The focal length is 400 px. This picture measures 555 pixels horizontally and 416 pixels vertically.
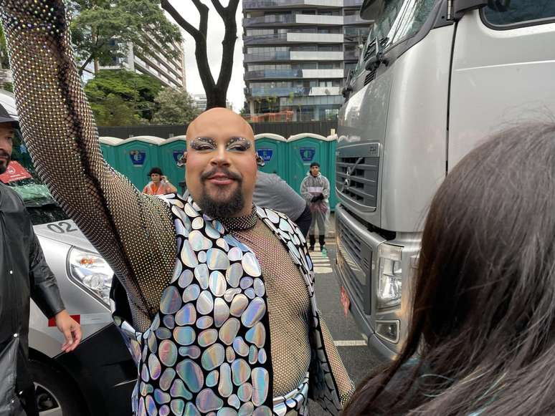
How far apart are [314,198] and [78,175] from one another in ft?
21.3

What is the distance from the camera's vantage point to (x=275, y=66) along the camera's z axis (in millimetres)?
63812

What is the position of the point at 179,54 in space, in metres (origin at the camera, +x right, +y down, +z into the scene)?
(-5.33, -8.40, 21.94)

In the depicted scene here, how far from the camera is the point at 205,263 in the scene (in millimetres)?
1127

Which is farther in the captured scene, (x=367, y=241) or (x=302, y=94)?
(x=302, y=94)

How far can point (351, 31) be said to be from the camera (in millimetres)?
58344

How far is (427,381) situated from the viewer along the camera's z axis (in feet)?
2.27

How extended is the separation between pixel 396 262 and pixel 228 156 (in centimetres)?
124

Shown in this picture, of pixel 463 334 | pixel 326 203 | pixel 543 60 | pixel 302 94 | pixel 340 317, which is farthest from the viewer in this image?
pixel 302 94

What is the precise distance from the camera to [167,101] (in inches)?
1551

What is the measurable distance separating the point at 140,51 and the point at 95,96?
3.70 m

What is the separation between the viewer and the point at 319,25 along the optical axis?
61.6 meters

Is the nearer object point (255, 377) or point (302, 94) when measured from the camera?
point (255, 377)

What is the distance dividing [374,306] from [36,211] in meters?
2.21

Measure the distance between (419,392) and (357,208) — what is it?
2067 mm

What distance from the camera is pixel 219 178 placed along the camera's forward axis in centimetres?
130

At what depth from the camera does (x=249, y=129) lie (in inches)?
56.5

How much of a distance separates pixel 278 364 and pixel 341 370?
1.16 feet

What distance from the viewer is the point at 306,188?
7.40 meters

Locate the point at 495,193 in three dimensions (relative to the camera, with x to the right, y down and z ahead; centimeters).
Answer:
(33, -2, 60)

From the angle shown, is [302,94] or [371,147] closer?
[371,147]

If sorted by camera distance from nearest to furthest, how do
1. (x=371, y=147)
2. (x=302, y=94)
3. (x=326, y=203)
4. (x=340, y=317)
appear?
(x=371, y=147) < (x=340, y=317) < (x=326, y=203) < (x=302, y=94)

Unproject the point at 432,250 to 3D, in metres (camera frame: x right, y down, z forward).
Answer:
(0.26, 0.07, 0.68)
